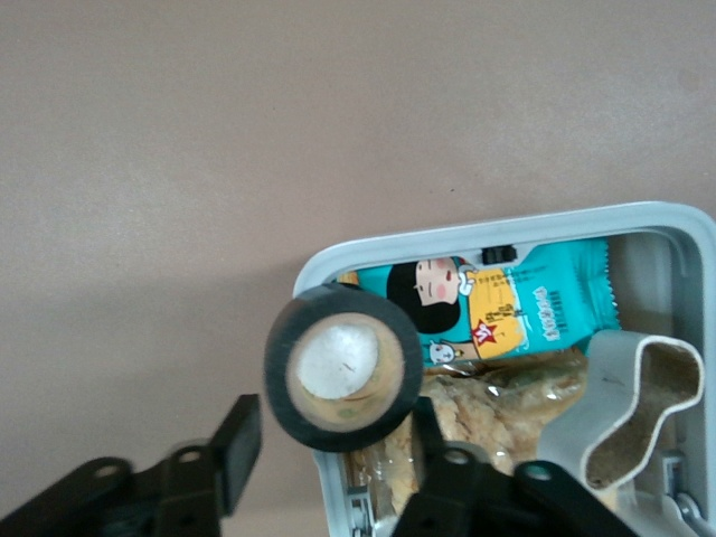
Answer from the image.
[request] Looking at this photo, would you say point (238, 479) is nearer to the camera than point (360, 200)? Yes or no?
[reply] Yes
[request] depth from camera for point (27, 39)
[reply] Approx. 0.256 m
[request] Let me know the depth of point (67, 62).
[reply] Approx. 0.257 m
